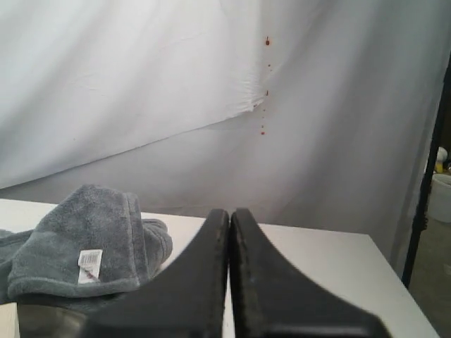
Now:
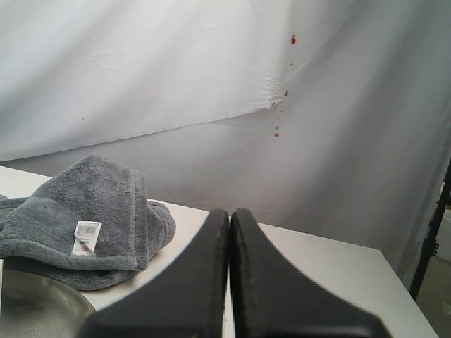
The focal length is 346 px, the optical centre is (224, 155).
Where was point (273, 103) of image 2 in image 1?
[255, 105]
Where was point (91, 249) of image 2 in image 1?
[96, 276]
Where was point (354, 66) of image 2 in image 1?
[329, 60]
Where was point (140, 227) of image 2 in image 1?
[139, 249]
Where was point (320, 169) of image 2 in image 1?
[308, 161]
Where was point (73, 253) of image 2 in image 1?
[79, 282]
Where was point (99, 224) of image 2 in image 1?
[100, 251]
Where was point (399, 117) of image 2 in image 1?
[378, 103]
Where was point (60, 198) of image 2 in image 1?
[61, 230]
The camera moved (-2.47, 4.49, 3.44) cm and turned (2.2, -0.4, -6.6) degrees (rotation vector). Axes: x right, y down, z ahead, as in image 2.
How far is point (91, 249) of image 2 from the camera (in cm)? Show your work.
Same point in image 1: (96, 276)
Lens distortion: small
With the camera's turn undone = (96, 276) rotated by (-2.2, 0.4, 6.6) degrees = (83, 275)
Disparity in y = 275 - 249 = 26 px
Pixels from centre = 275 - 155 = 120 px
Depth = (focal length * move down - pixels from centre * move ahead) / disparity = (346 * 4.49 - 120 * 3.44) / 26 = (1553.54 - 412.8) / 26 = 1140.74 / 26 = 43.9 cm
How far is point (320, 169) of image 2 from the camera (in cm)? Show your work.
Same point in image 1: (308, 161)
Lens distortion: small
With the camera's turn undone = (308, 161) rotated by (-2.2, 0.4, 6.6) degrees = (309, 184)
Disparity in y = 184 - 169 = 15 px
Pixels from centre = 184 - 155 = 29 px
Depth = (focal length * move down - pixels from centre * move ahead) / disparity = (346 * 4.49 - 29 * 3.44) / 15 = (1553.54 - 99.76) / 15 = 1453.78 / 15 = 96.9 cm
